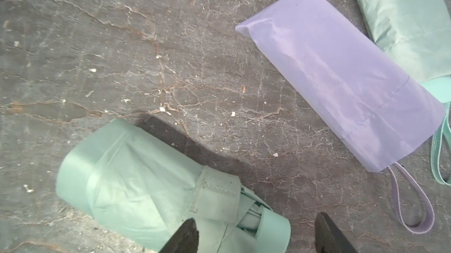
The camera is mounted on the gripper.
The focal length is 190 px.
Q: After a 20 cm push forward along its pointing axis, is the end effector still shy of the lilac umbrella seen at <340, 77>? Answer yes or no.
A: No.
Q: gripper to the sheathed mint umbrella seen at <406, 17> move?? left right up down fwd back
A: 13.8 cm to the right, 9.2 cm up and 13.7 cm forward, relative to the hand.
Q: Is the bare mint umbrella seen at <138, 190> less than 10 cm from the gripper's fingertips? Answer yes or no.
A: Yes.
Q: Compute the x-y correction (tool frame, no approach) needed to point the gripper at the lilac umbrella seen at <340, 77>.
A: The move is 7.1 cm to the right and 4.9 cm up.
